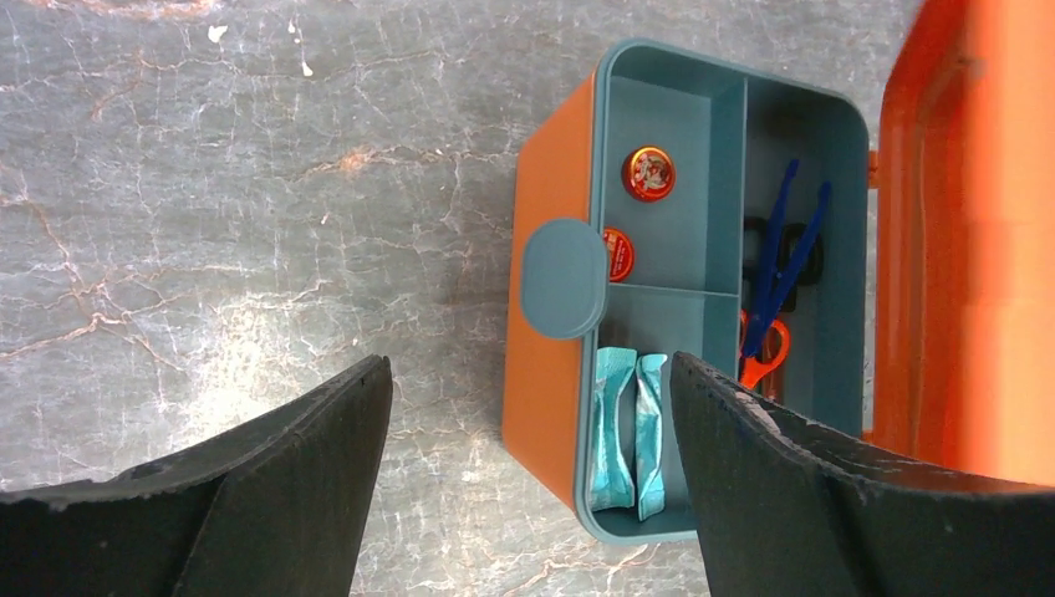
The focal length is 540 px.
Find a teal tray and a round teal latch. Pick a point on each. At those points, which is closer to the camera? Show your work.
Teal tray: pixel (679, 126), depth ≈ 26.2 cm
Round teal latch: pixel (565, 277), depth ≈ 21.0 cm
Comparison: 21.0 < 26.2
Closer: round teal latch
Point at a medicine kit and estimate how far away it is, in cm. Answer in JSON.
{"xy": [548, 386], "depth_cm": 25.0}
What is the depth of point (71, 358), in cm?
26.3
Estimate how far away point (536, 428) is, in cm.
26.4
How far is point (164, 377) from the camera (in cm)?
27.6
